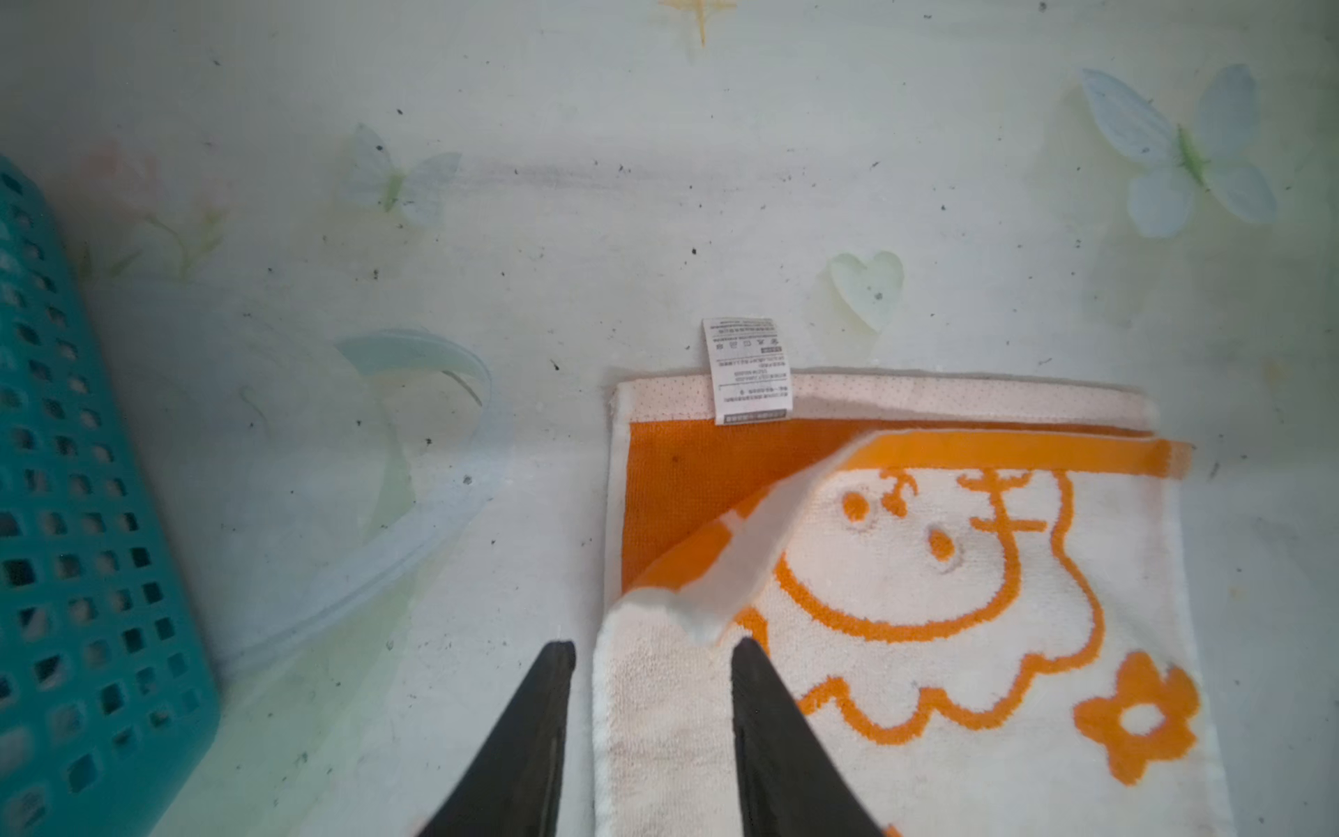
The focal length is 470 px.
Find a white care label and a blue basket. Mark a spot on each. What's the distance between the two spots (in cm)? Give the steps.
White care label: pixel (750, 370), depth ~ 19.0 cm
Blue basket: pixel (109, 699), depth ~ 11.5 cm
Offset in the image plane ~ 19.1 cm
Depth offset = 19.0 - 11.5 = 7.5 cm
Total distance = sqrt(offset in the image plane**2 + depth offset**2) = sqrt(19.1**2 + 7.5**2) = 20.5 cm
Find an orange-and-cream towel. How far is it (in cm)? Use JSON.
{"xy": [932, 536], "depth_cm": 19.2}
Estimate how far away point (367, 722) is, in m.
0.161
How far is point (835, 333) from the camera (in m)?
0.198
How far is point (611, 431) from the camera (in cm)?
18.2
